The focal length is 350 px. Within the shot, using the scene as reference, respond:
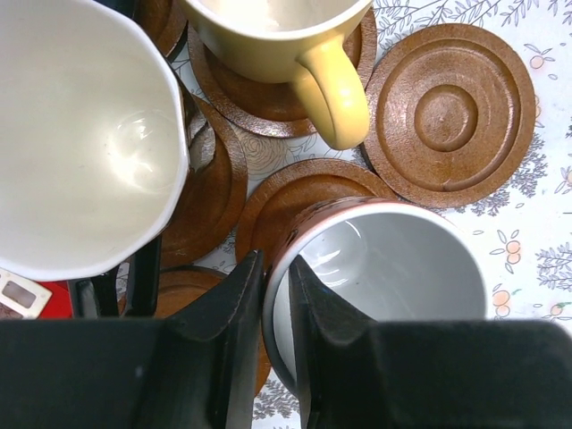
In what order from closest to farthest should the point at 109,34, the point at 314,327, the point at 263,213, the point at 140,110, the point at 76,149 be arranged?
the point at 314,327, the point at 109,34, the point at 76,149, the point at 140,110, the point at 263,213

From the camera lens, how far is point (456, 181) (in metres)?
0.22

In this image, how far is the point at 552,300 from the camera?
9.56 inches

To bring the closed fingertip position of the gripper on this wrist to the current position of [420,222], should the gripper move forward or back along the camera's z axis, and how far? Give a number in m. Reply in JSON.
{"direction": "back", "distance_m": 0.025}

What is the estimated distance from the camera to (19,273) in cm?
10.3

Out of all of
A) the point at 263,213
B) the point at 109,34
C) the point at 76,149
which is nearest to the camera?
the point at 109,34

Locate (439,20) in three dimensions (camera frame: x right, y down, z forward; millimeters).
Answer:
(99, -122, 214)

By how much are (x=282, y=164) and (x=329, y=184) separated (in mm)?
32

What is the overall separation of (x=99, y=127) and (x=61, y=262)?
0.10m

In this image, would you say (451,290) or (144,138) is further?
(144,138)

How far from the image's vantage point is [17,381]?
3.0 centimetres

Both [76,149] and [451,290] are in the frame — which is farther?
[76,149]

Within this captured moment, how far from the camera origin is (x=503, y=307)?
24.2cm

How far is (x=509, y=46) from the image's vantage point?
20.6cm

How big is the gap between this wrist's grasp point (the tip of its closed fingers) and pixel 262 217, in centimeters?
7.0

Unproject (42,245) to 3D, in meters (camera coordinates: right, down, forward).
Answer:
(-0.078, 0.009, 0.114)

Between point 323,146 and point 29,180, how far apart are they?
15.4 centimetres

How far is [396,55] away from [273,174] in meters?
0.10

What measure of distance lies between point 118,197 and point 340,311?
0.477 feet

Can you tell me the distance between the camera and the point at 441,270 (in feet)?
0.47

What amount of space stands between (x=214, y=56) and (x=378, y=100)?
10.0cm

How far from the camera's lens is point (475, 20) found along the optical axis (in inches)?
8.44

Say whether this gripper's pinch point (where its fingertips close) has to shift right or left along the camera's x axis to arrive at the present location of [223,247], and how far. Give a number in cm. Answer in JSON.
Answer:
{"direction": "left", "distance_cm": 3.4}

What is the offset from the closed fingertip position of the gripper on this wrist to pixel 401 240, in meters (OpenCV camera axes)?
(0.059, -0.007, 0.015)

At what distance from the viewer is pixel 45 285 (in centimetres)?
19.3

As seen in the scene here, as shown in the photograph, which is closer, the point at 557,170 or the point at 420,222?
the point at 420,222

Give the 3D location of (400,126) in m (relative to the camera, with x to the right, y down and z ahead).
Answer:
(0.074, -0.056, 0.213)
